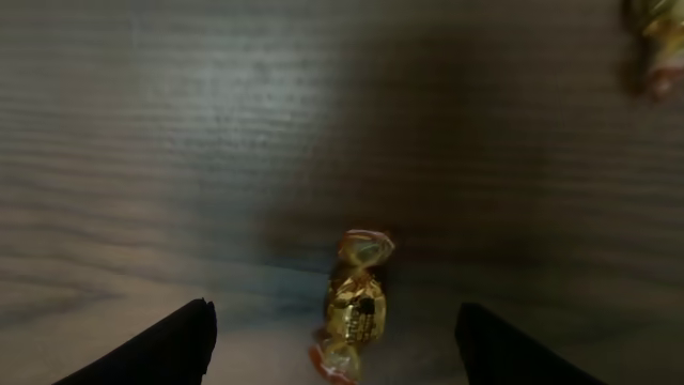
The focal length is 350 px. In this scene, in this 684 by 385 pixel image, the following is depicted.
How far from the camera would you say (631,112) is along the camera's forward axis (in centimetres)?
10.6

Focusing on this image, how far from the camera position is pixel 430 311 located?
12.4cm

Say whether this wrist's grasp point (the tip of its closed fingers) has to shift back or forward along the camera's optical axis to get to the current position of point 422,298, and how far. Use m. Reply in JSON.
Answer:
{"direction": "forward", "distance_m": 0.023}

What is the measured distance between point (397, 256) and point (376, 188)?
0.081ft

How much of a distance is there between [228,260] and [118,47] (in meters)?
0.08

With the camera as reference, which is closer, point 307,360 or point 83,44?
point 83,44

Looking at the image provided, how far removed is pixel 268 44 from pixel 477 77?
64 millimetres

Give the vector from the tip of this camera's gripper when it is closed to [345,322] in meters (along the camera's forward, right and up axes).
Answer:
(0.013, 0.001, -0.010)

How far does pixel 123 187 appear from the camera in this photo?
119 mm

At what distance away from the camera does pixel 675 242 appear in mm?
114

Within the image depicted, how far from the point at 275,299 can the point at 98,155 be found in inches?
3.05

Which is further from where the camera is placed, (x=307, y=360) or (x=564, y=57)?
(x=307, y=360)

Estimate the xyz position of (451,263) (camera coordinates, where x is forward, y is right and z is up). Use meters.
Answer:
(0.119, 0.038, -0.023)

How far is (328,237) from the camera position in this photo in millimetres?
119

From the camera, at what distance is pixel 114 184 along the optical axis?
0.12 meters

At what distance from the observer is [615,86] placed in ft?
0.34

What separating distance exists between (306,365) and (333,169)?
7.5 centimetres

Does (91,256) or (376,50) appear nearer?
(376,50)

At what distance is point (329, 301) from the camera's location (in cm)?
11.6

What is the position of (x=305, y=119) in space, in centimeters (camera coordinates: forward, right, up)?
(11.1, -1.1, 2.4)

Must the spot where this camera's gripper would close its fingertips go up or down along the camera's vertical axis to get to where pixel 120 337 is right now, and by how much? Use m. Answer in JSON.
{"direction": "down", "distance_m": 0.024}

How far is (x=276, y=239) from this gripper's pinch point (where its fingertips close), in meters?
0.03

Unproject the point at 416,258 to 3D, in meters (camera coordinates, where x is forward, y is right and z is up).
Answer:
(0.119, 0.026, -0.021)

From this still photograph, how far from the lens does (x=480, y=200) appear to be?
11.4cm

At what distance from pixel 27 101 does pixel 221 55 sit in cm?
6.7
